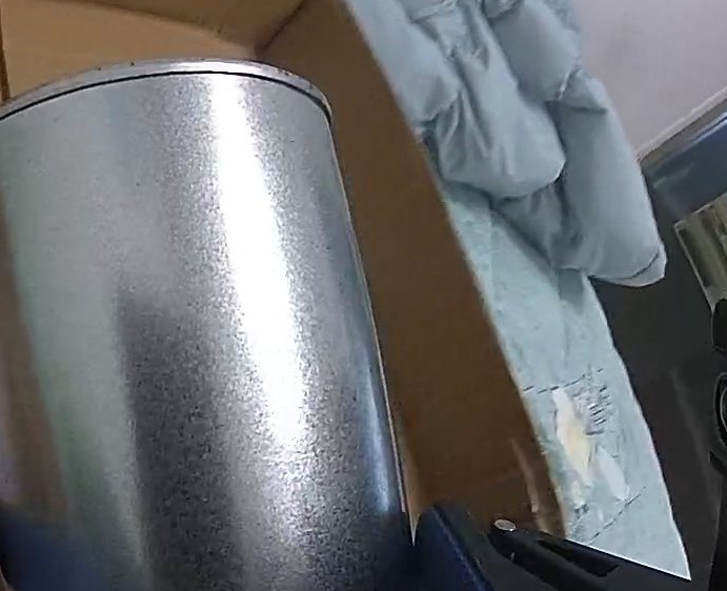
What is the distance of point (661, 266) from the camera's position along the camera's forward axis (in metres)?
0.558

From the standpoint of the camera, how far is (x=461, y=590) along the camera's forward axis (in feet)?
0.313

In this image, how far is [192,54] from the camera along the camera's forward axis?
338mm

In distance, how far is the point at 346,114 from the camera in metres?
0.341

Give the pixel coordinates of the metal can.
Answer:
(183,402)

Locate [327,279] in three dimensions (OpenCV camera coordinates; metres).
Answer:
(-0.006, -0.003, 0.109)

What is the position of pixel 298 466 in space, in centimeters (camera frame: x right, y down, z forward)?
(-0.9, 2.5, 9.4)

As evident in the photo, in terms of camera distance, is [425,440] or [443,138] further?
[443,138]

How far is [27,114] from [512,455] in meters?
0.250

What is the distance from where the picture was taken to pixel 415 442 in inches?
12.41

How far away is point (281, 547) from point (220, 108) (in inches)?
2.72

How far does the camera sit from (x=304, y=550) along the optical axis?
9.1 centimetres

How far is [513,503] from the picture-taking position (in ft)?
0.924

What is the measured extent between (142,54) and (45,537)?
0.932 ft

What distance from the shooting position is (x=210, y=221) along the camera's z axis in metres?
0.096

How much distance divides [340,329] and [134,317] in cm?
3.4

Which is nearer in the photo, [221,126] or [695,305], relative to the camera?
[221,126]

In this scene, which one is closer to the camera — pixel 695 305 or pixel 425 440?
pixel 425 440
